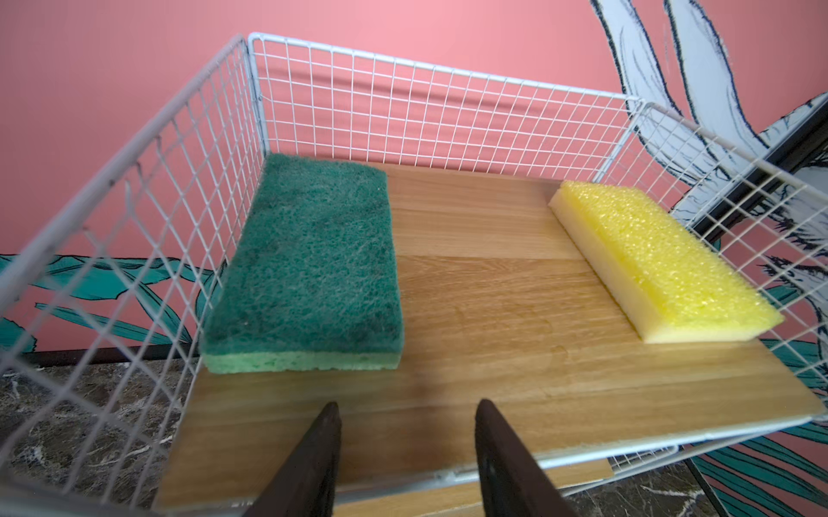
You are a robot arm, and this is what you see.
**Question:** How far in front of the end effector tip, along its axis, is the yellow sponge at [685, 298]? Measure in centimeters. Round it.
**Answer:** 6 cm.

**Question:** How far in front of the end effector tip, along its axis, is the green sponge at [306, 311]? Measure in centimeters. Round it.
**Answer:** 3 cm.

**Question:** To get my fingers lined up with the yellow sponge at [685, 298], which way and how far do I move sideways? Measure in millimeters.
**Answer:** Right: 144 mm.

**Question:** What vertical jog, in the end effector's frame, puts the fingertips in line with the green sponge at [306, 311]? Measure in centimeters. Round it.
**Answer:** Up: 2 cm.

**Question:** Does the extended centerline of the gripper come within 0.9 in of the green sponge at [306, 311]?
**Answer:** No.

